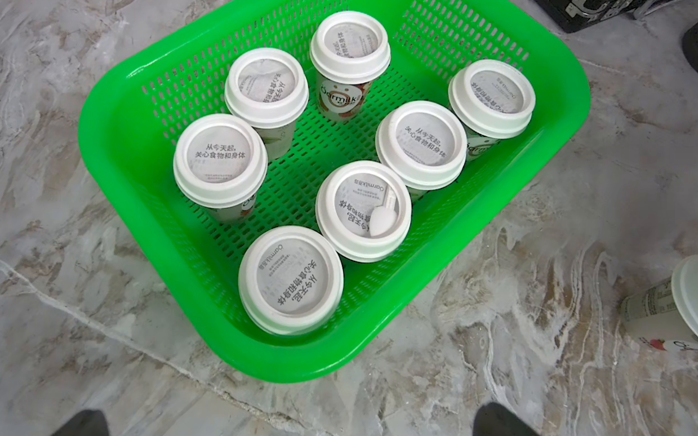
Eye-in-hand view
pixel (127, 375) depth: 27.6 centimetres
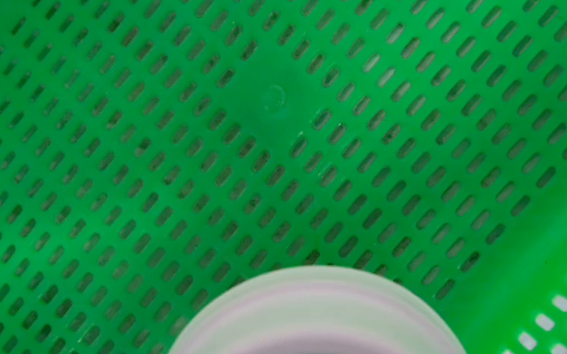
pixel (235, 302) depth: 9.7 centimetres
